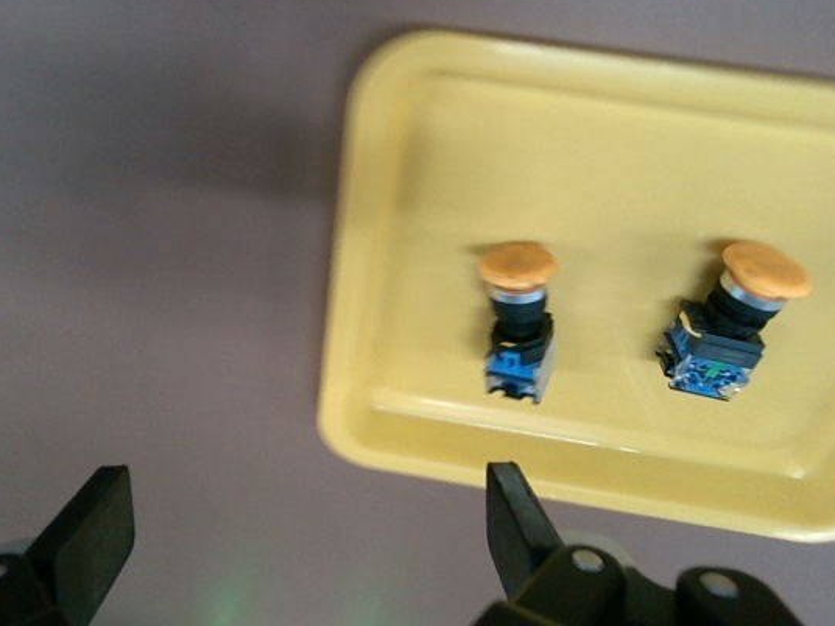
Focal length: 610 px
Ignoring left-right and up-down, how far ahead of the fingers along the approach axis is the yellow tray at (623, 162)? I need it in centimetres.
13.5cm

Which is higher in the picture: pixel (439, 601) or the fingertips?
the fingertips

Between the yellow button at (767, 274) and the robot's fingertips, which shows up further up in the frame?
the yellow button at (767, 274)

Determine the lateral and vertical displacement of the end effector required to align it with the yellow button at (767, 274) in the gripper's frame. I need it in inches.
right: 8.3in, up: 1.4in

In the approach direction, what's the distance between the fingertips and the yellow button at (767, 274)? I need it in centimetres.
12.2cm

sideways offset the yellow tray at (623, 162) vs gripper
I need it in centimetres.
right: 14.4cm

